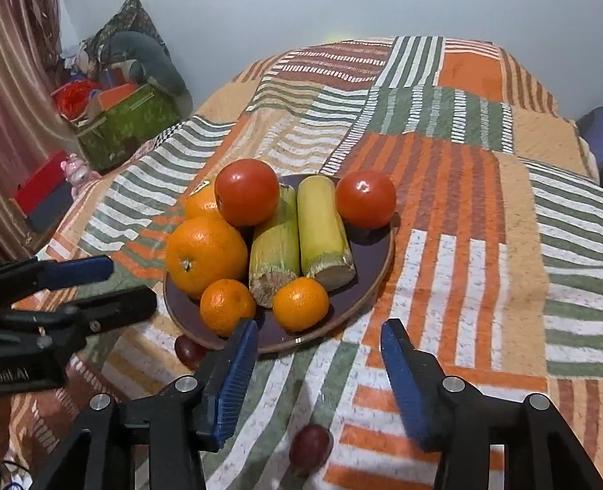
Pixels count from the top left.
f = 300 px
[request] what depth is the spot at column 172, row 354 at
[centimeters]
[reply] Around 19.8 cm.
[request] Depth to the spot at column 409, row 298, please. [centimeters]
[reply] Its depth is about 18.9 cm.
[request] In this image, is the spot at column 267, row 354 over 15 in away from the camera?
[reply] no
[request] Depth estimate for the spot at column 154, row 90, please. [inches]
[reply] Roughly 52.2 in.
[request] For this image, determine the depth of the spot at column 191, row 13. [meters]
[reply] The camera is 1.086 m from the spot at column 191, row 13.
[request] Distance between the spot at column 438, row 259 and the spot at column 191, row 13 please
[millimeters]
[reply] Around 1587 mm, point to point.
